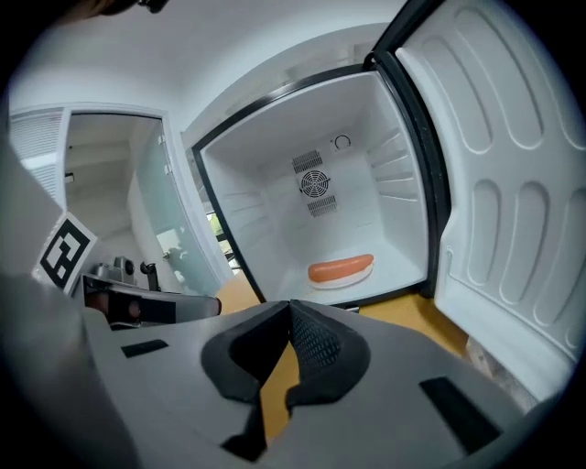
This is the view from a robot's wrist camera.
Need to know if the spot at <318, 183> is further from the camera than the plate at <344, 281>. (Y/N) Y.
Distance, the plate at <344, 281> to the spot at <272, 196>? ~0.339m.
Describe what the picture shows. A gripper faces a small open fridge that holds an orange, sausage-shaped item on a white base, with a glass door in the background to the left.
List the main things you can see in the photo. Gripper, open mini fridge, orange sausage-shaped item, white dish, glass door, black-and-white marker
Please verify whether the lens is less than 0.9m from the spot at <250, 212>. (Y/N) Y.
